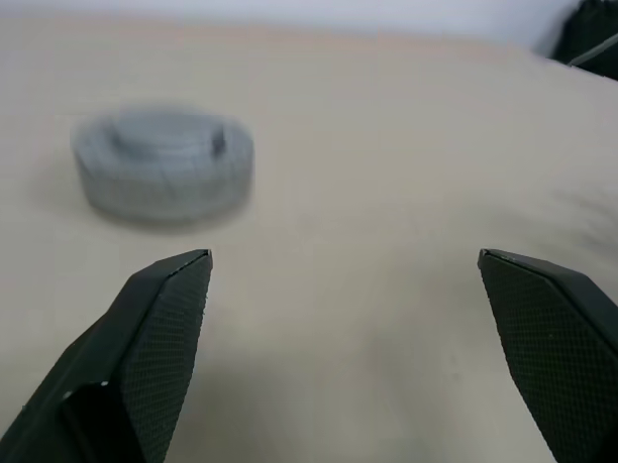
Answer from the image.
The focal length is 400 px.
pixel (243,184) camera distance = 8 in
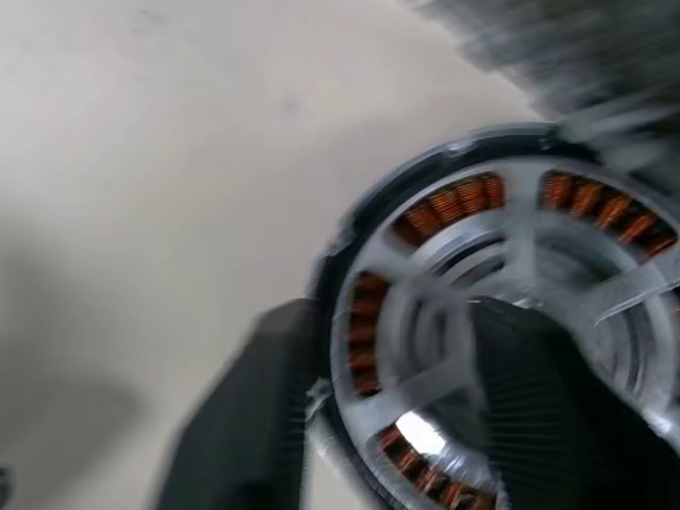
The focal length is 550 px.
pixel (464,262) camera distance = 4 in
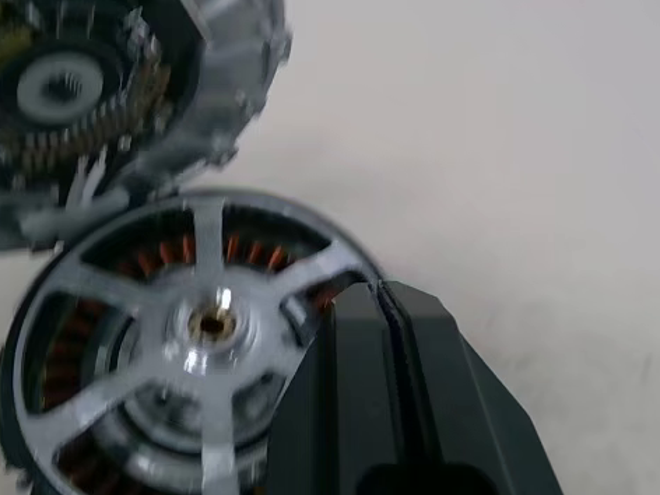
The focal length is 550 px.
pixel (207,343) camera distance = 5 in
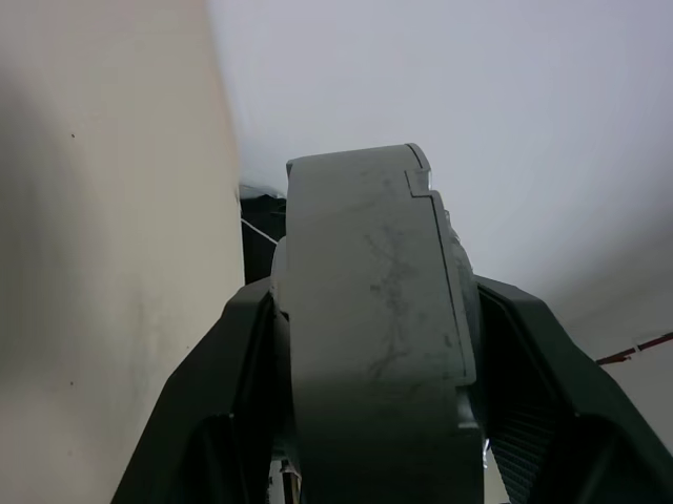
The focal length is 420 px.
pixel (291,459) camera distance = 3 in
